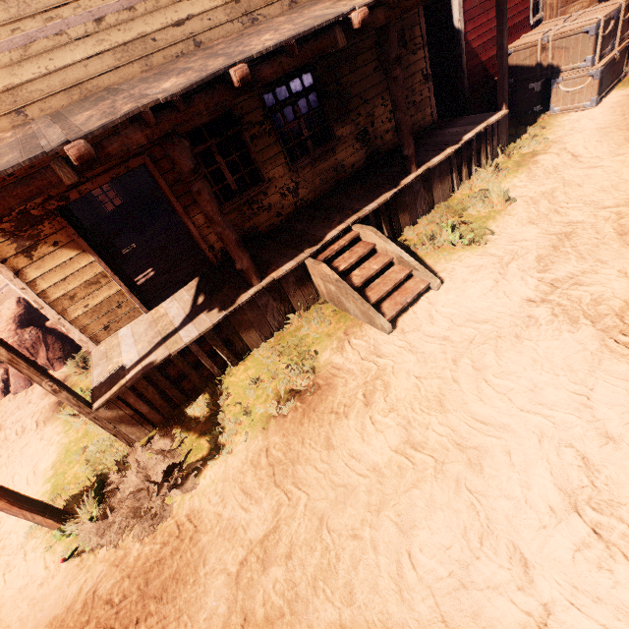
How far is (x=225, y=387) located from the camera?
17.0 feet

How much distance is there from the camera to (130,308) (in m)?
6.03

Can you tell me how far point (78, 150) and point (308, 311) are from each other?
3.95m

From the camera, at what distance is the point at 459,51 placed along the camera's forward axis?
27.8 feet

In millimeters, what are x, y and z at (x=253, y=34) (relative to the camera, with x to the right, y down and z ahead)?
(-927, -4220, 4746)

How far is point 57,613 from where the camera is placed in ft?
11.5

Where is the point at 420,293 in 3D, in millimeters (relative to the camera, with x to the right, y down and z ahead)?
(1677, -335, 4992)

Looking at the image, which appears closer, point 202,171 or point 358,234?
point 202,171

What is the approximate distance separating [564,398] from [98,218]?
16.2 m

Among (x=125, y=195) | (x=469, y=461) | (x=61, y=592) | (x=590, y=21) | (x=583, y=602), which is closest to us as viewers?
(x=583, y=602)

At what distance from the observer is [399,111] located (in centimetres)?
575

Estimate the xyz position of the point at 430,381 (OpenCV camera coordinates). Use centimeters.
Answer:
(144, 83, 389)

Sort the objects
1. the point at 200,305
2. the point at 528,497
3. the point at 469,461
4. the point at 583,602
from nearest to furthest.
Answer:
the point at 583,602 → the point at 528,497 → the point at 469,461 → the point at 200,305

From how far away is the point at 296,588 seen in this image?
112 inches

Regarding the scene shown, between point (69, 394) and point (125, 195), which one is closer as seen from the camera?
point (69, 394)

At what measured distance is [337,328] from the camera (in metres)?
5.29

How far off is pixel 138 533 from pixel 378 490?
2.75m

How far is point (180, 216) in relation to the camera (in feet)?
19.8

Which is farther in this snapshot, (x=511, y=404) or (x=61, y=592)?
(x=61, y=592)

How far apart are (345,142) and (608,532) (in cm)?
770

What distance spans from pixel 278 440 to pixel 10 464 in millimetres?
5681

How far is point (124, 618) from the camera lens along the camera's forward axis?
321 centimetres

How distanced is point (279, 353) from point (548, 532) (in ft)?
12.7
